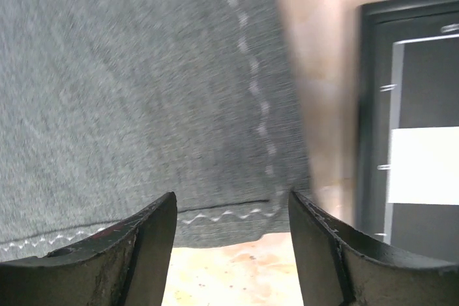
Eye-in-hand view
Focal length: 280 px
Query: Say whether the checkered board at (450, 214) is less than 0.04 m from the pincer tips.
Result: No.
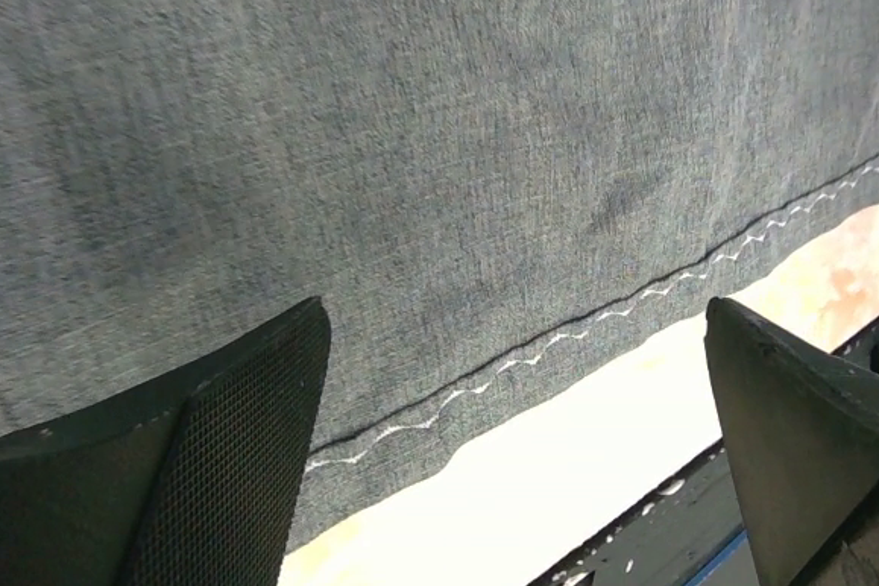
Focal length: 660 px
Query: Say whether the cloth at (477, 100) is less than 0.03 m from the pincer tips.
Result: No.
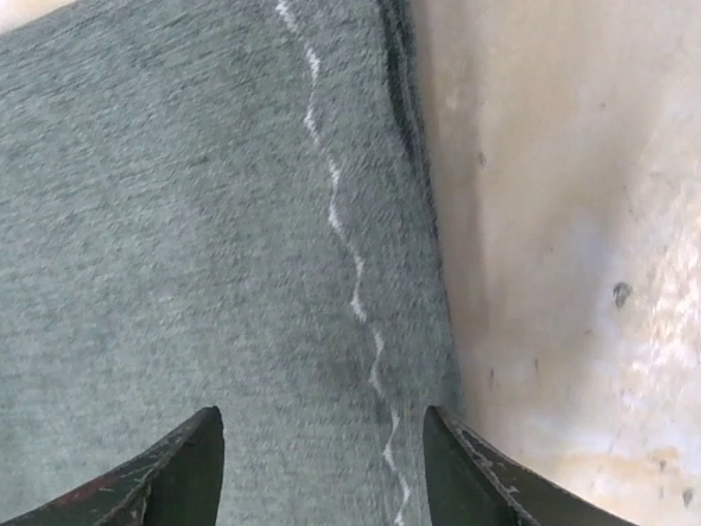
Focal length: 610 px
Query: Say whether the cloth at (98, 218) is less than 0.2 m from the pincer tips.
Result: Yes.
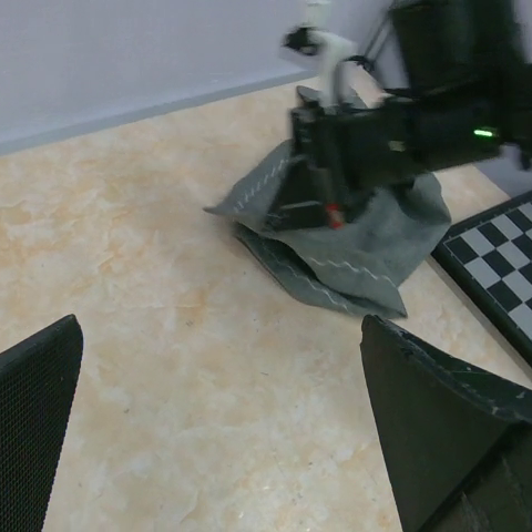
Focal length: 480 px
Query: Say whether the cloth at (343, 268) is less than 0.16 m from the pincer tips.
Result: No.
